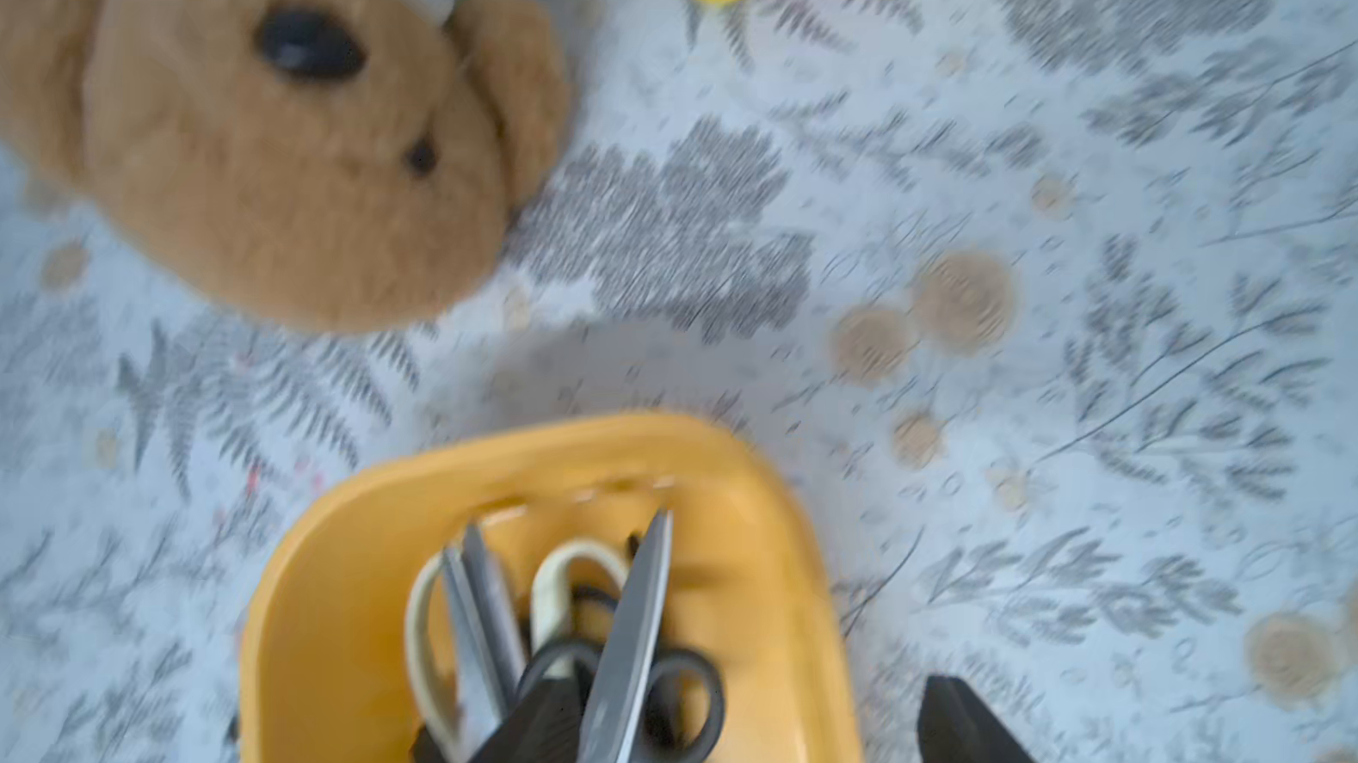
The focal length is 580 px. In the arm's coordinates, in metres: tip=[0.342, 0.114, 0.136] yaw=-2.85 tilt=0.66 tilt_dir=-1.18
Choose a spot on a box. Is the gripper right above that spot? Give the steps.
Box: pixel (332, 622)
Spot straight below the gripper: (776, 595)
Offset right in the picture: about -0.136 m
Offset up in the picture: about -0.004 m
Picture right, in the arm's axes = (cos(yaw), sin(yaw)) = (cos(-2.85), sin(-2.85)) = (-0.958, -0.287)
Picture up, in the arm's axes = (-sin(yaw), cos(yaw)) = (0.287, -0.958)
Move = offset right * picture right + offset up * picture up = -0.136 * (-0.958, -0.287) + (-0.004) * (0.287, -0.958) = (0.129, 0.043) m
Goal = tip + move = (0.342, 0.114) + (0.129, 0.043) = (0.471, 0.157) m
Length of the move = sqrt(0.129^2 + 0.043^2) = 0.136 m
Lined up (within 0.02 m)? 0.136 >= 0.02, so no
